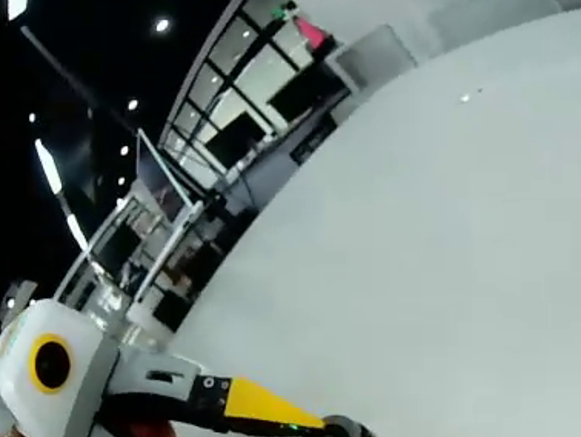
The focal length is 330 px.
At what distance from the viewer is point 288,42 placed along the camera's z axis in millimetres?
3082

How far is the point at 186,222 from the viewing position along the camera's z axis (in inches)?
27.78

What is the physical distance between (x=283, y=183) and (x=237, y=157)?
2.011 feet

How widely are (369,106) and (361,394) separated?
0.82m

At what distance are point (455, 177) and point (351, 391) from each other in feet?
0.63

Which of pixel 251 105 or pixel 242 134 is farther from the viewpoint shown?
pixel 251 105

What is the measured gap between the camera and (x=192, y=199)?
73.0cm

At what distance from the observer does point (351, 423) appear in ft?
0.38

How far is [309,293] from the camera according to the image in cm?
28.0

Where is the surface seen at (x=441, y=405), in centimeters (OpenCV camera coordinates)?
(6.4, 7.9, 11.1)

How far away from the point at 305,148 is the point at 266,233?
1692 mm

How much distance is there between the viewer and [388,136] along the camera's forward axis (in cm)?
48.8

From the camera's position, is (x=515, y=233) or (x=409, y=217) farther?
(x=409, y=217)

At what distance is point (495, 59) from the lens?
1.541ft

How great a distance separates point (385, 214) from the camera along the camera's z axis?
0.29 m

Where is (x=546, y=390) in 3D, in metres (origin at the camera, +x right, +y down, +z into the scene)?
(0.094, 0.059, 0.080)

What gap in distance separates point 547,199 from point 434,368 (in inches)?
4.92

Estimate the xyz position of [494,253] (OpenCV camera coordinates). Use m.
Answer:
(0.113, 0.015, 0.156)

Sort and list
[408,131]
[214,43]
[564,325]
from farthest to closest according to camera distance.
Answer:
[214,43]
[408,131]
[564,325]

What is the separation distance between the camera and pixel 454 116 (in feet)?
1.19

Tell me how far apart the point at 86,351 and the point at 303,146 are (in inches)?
83.02

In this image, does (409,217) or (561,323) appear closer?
(561,323)

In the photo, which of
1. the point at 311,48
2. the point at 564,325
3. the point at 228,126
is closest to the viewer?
the point at 564,325
